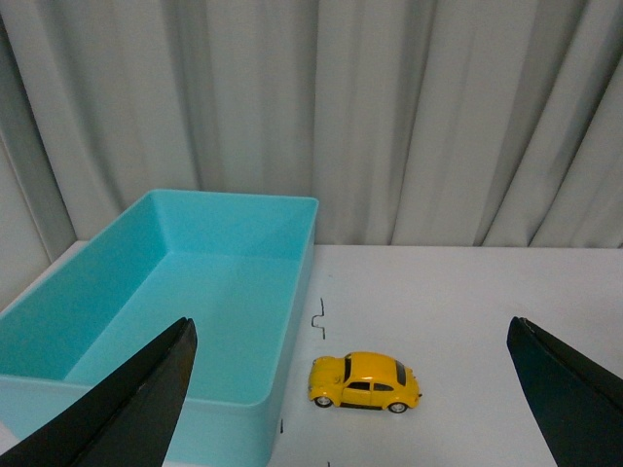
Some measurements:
Question: How far from the camera would you say the yellow beetle toy near (x=365, y=382) is? Reply in plain English.
Answer: The distance from the camera to the yellow beetle toy near (x=365, y=382) is 35.3 cm.

Question: Give the range difference of the spot at (x=591, y=284) relative to the spot at (x=457, y=88). Reply in plain English.
Answer: With the spot at (x=457, y=88) set to zero depth, the spot at (x=591, y=284) sits at 7.8 cm.

Question: Find the real distance, not the image one, between the spot at (x=481, y=161) and the yellow beetle toy near (x=365, y=382). Reply in plain English.
Answer: The distance separating the spot at (x=481, y=161) and the yellow beetle toy near (x=365, y=382) is roughly 34.5 cm.

Question: How far away from the viewer does the spot at (x=464, y=38) sit? Reply in plain English.
Answer: Along the camera's viewing axis, the spot at (x=464, y=38) is 43.7 cm out.

Question: Check which of the spot at (x=239, y=156) and the spot at (x=458, y=42) is farther from the camera. Reply in plain English.
Answer: Between the spot at (x=239, y=156) and the spot at (x=458, y=42), the more distant from the lens is the spot at (x=239, y=156).

Question: At what distance from the camera does the spot at (x=481, y=161) appear? Reply in plain English.
Answer: The estimated depth of the spot at (x=481, y=161) from the camera is 52.7 cm.

Question: What's the distance to the spot at (x=85, y=342) from the camera position? Reply in plain English.
Answer: The spot at (x=85, y=342) lies at roughly 42.4 cm from the camera.

Question: For the log: distance between the spot at (x=239, y=156) and the spot at (x=591, y=284)? Reply in plain English.
Answer: Measured point to point, the spot at (x=239, y=156) and the spot at (x=591, y=284) are 52.7 cm apart.

